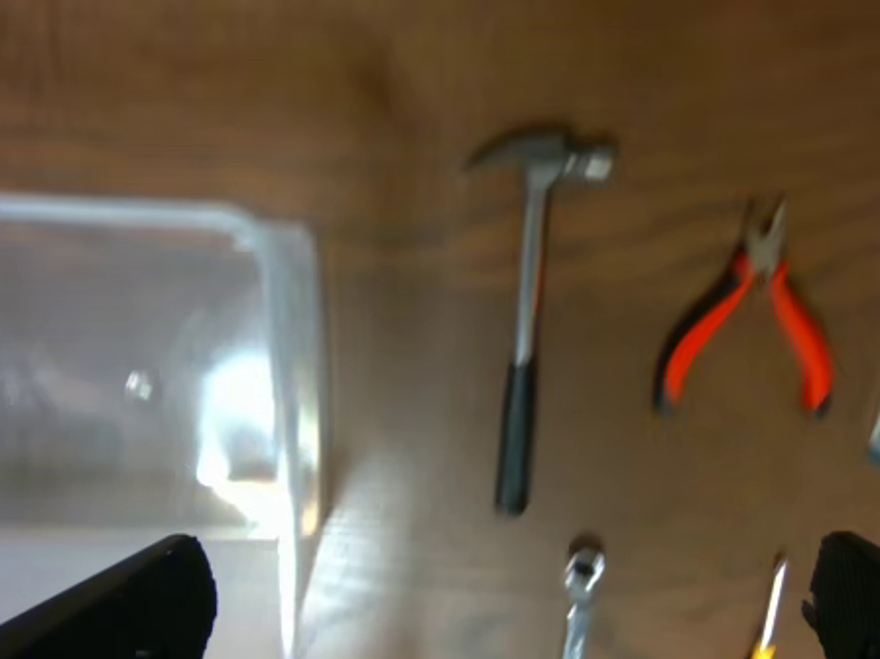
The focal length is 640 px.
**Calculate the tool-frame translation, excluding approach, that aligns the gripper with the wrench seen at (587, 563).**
Right by 45 millimetres / down by 170 millimetres

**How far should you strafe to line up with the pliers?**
Right by 117 millimetres

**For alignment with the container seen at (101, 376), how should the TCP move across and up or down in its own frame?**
Left by 194 millimetres / down by 67 millimetres

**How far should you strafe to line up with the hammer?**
Right by 23 millimetres

